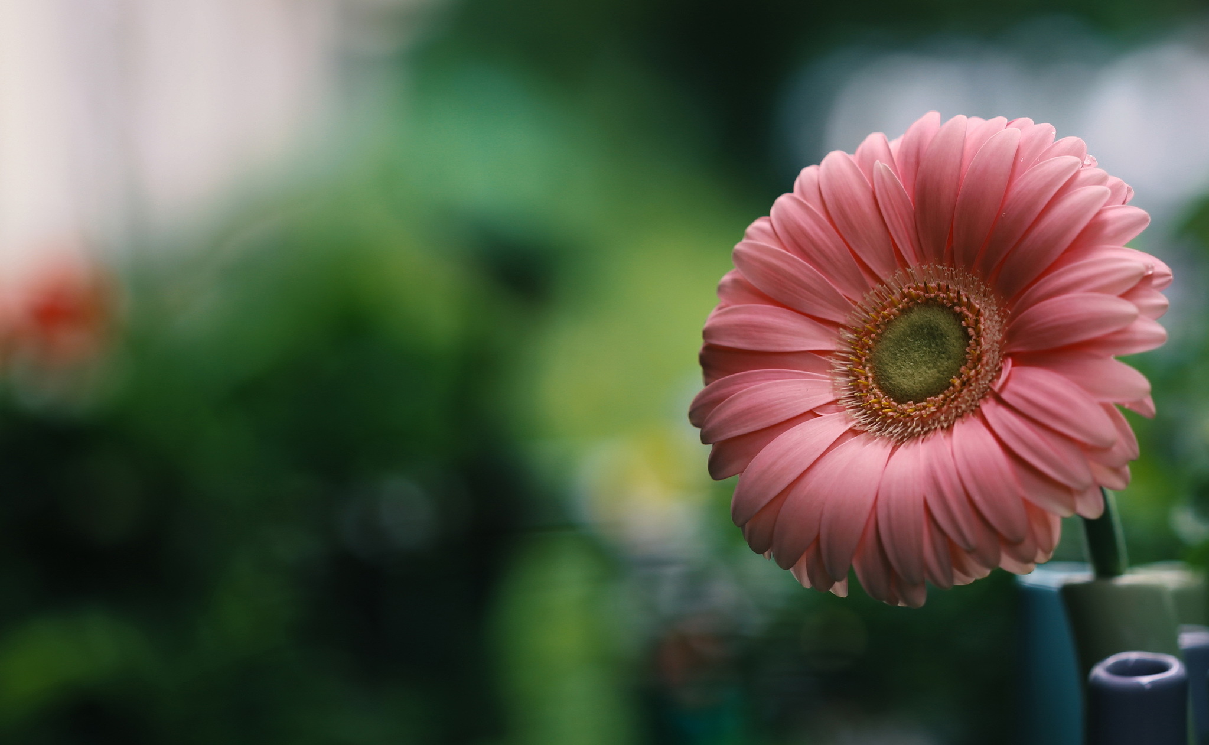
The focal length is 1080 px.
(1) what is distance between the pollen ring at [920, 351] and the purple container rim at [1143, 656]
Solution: 3.0 inches.
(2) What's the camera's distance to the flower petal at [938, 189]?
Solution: 7.9 inches.
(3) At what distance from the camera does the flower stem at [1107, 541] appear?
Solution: 8.7 inches.
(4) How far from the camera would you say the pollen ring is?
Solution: 8.5 inches.
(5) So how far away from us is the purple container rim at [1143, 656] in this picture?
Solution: 8.6 inches.
